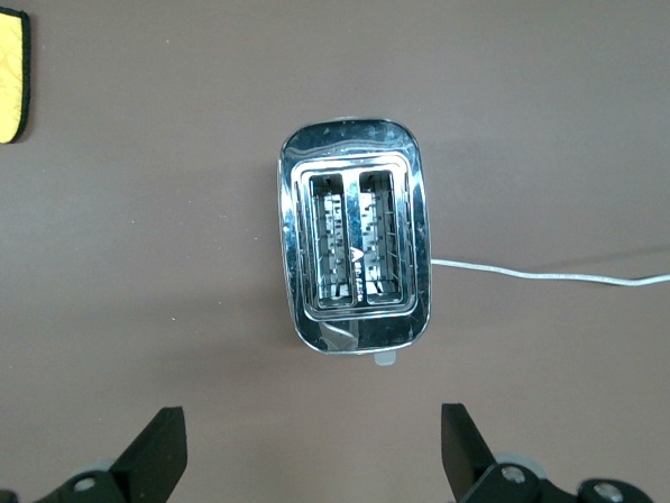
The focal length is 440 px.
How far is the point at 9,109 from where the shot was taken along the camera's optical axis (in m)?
0.609

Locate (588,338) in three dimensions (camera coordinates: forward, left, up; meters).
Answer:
(0.637, -0.380, -0.130)

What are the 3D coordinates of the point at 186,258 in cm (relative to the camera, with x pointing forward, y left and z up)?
(63.8, 21.6, -1.1)

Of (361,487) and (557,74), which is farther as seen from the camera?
(361,487)

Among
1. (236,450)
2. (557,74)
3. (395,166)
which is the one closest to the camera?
(395,166)

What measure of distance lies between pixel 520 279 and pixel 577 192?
0.150 m

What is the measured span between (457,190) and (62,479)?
73.8 cm

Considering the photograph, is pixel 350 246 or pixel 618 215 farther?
pixel 618 215

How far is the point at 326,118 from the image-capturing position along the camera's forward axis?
62.2 cm

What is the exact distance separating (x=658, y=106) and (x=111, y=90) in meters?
0.785

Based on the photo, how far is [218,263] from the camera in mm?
638

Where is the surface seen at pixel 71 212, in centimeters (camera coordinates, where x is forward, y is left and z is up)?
(63.5, 38.4, 5.6)

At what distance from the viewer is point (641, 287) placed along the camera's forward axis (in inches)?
24.84

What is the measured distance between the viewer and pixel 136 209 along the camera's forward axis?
634mm

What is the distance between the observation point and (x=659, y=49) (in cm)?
60.7

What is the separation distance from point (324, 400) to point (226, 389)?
0.489 ft

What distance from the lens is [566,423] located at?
647mm

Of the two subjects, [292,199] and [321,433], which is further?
[321,433]

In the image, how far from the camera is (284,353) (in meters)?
0.646

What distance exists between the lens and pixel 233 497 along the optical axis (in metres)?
0.662

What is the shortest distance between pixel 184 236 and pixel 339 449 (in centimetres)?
39.5

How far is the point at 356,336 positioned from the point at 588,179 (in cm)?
42.8

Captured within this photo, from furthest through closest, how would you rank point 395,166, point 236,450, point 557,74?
point 236,450
point 557,74
point 395,166
